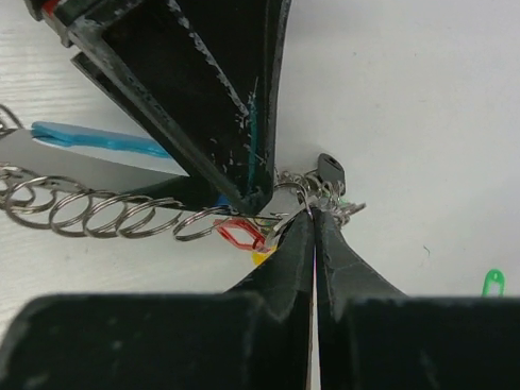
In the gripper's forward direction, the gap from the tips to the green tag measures 3 inches.
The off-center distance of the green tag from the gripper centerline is 6 inches to the right.
